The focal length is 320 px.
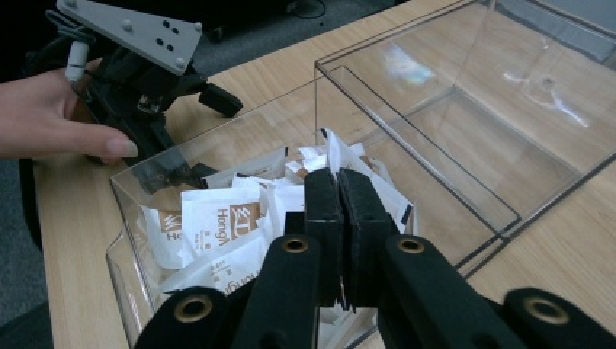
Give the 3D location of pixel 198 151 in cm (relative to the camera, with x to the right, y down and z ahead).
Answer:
(-7.3, -1.5, 21.2)

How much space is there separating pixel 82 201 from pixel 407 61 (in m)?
0.32

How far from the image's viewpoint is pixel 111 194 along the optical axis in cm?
29.3

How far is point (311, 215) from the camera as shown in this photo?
0.08 m

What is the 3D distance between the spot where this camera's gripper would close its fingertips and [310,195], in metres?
0.02

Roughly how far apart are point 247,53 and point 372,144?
133.4 cm

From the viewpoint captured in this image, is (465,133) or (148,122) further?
(465,133)

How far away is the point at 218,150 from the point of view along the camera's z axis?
22.1 centimetres

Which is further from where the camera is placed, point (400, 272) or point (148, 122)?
point (148, 122)

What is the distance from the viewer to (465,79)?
34.1 cm

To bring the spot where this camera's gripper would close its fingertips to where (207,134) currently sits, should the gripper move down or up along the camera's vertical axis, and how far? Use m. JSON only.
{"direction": "up", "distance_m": 0.032}

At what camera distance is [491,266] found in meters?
0.24

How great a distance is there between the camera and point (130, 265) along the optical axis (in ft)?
0.50

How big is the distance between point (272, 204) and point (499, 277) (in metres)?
0.18

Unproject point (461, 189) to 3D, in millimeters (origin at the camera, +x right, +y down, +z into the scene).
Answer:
(75, 8, 153)

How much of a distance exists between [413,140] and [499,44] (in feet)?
0.63

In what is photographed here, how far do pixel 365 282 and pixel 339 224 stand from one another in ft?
0.05

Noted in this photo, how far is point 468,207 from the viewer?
148mm

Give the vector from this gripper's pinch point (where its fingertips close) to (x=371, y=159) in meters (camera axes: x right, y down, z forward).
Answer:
(0.036, -0.017, 0.111)

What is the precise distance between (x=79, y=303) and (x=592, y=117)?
1.405 feet

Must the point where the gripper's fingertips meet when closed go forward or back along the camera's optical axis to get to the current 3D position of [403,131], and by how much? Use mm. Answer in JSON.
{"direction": "forward", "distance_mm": 65}

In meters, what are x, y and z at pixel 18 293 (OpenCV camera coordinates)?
(-0.799, 0.329, 0.869)

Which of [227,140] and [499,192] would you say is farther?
[499,192]

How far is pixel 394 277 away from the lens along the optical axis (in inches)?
2.56

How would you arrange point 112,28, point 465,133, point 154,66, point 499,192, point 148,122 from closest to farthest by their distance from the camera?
1. point 112,28
2. point 154,66
3. point 148,122
4. point 499,192
5. point 465,133

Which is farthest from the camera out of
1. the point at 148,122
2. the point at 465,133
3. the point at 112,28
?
the point at 465,133

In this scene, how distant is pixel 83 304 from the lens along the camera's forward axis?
0.24 m
